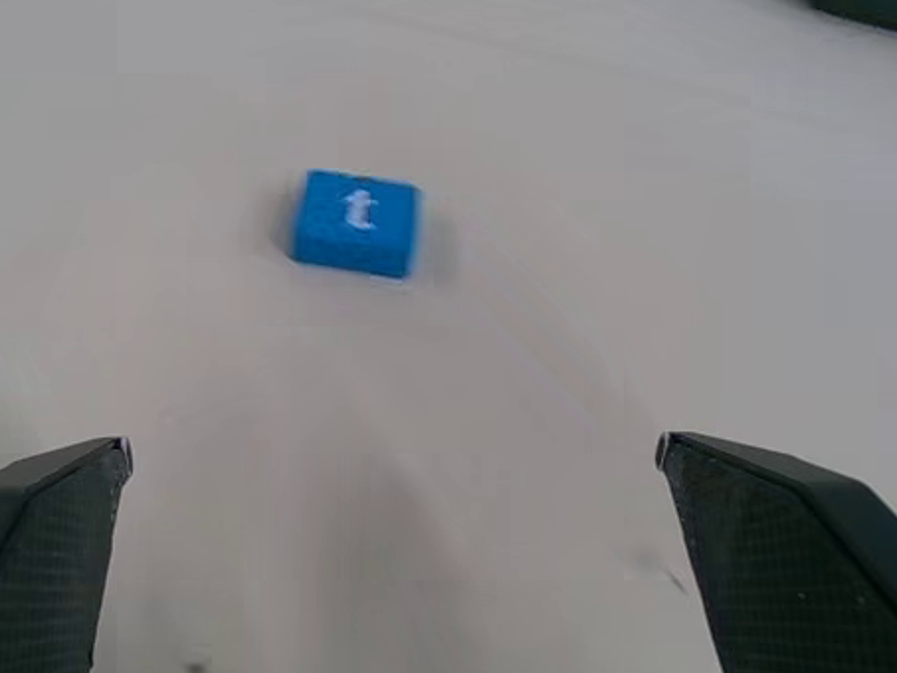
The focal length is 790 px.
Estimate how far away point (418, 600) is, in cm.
13.6
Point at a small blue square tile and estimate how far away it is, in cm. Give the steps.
Position in the image: (355, 222)
Edges: (298, 214), (414, 232)
Size in pixels = √((414 − 298)² + (232 − 214)²) = 117 px
Physical size ≈ 2.7 cm
Distance from the camera = focal length × physical size ÷ size in pixels = 790 × 2.7 ÷ 117 = 18.2 cm
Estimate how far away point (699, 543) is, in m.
0.09
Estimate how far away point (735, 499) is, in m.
0.08
